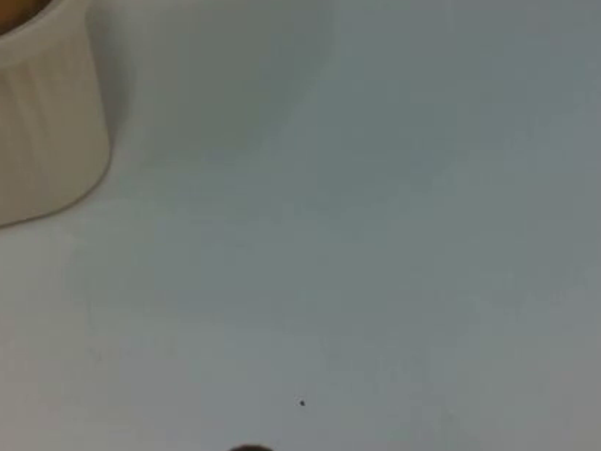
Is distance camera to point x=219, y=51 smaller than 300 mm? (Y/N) N
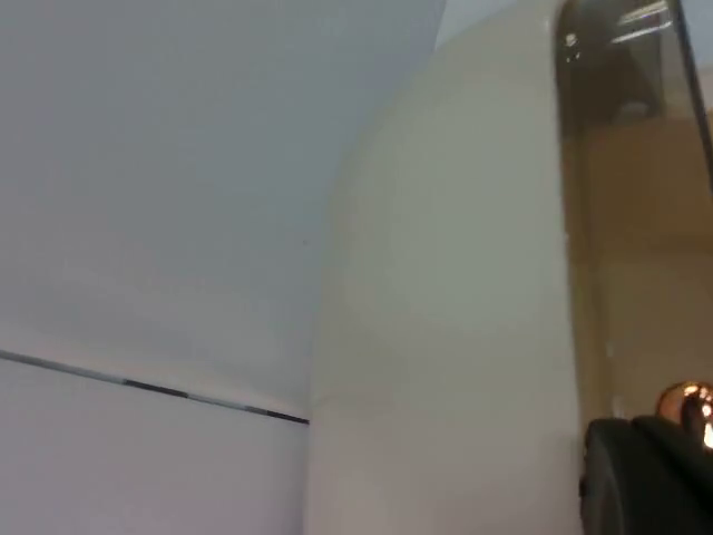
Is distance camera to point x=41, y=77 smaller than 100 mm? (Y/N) N
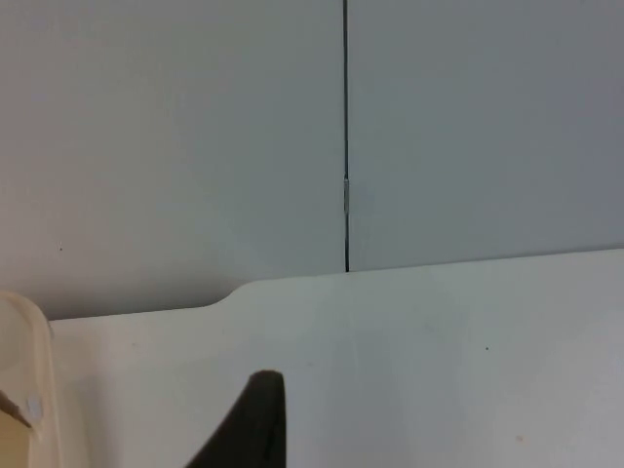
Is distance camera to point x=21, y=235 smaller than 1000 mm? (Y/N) Y
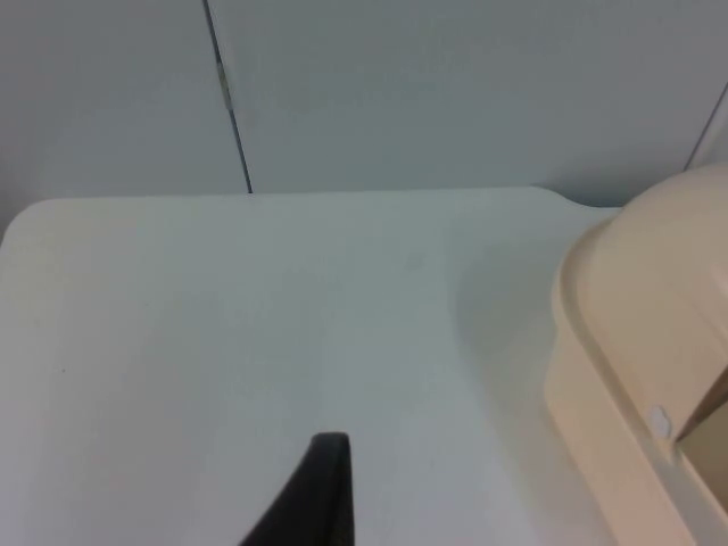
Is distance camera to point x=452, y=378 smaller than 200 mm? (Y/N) N
